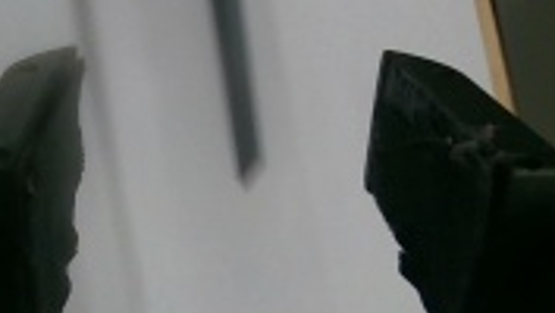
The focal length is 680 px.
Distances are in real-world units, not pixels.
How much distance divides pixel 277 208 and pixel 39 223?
19.8 cm

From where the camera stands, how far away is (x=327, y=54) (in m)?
0.309

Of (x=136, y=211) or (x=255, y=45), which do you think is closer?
(x=136, y=211)

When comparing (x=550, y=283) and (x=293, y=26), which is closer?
(x=550, y=283)

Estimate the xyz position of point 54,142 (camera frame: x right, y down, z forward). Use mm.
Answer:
(-27, -2, 80)

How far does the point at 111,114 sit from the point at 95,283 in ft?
0.163

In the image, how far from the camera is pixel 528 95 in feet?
5.761

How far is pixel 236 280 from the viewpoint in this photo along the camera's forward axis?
0.247m

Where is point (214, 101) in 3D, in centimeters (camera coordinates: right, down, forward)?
(-2.3, -2.0, 24.3)

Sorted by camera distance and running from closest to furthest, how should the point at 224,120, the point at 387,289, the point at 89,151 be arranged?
the point at 89,151 < the point at 224,120 < the point at 387,289

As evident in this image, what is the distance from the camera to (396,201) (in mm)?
99

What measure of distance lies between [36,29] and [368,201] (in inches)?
7.43

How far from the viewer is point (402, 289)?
0.346 m

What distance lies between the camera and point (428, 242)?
9.0cm

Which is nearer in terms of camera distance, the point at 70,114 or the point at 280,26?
the point at 70,114

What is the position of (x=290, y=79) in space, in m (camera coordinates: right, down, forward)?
(0.004, -0.032, 0.283)

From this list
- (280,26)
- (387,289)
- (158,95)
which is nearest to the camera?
(158,95)

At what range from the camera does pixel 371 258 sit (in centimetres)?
32.5

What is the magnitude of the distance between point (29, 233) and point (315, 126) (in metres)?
0.230

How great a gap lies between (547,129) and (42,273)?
1.795 meters

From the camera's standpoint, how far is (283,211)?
27.3 centimetres

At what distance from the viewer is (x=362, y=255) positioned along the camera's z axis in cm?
31.9
